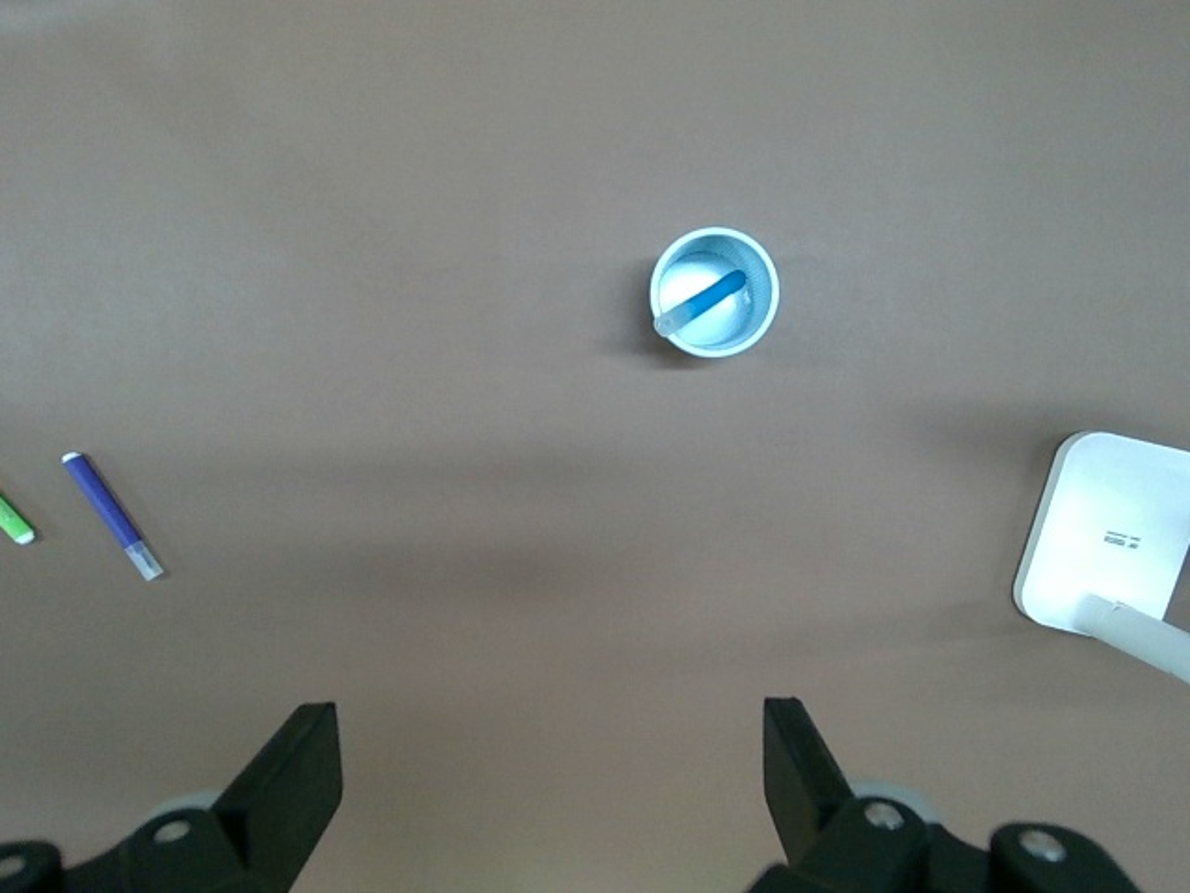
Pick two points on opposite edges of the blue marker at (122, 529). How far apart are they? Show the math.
Real size ≈ 13.2 cm
Endpoints: (69, 452), (155, 576)
Size in the image = √((155 − 69)² + (576 − 452)²) = 151 px
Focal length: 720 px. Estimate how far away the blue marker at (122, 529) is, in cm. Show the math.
Distance = focal length × real size ÷ size in the image = 720 × 13.2 ÷ 151 = 62.9 cm
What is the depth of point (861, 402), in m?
0.601
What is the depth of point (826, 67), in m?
0.569
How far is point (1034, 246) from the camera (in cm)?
57.8
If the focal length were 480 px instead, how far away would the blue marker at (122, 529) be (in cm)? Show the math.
Distance = focal length × real size ÷ size in the image = 480 × 13.2 ÷ 151 = 42.0 cm
